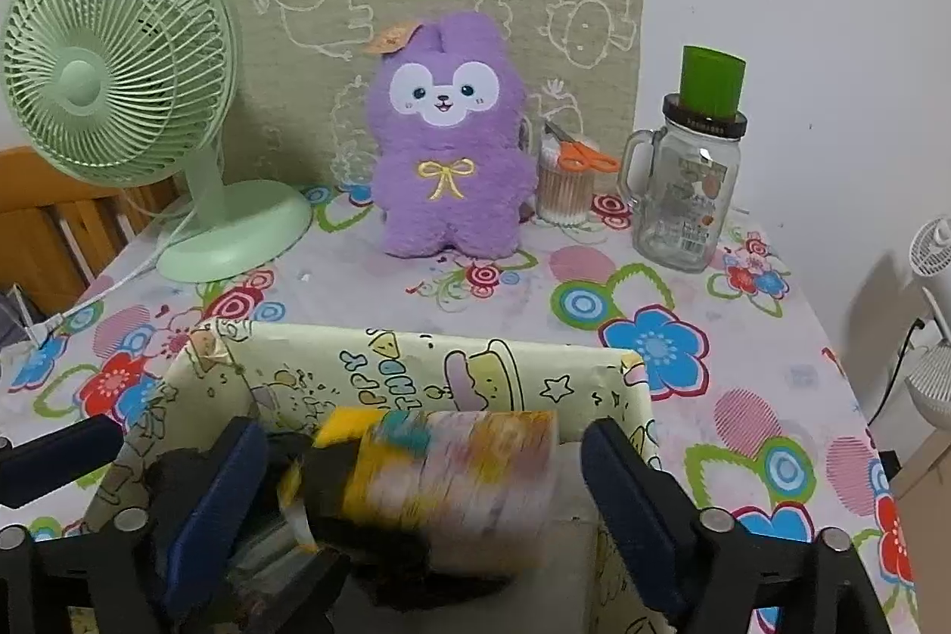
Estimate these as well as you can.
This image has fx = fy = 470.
Could you check which is nearer to the camera, the purple plush toy or the green fan? green fan
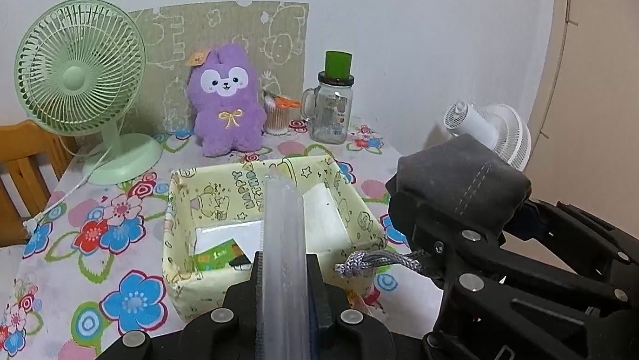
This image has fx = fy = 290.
Could you check which is nearer to the camera, the green desk fan or the purple plush toy? green desk fan
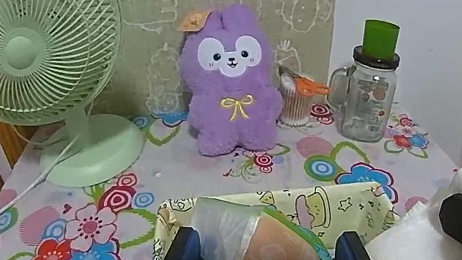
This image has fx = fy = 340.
Could you check which is nearer to the camera, the pale yellow fabric box or the purple plush toy? pale yellow fabric box
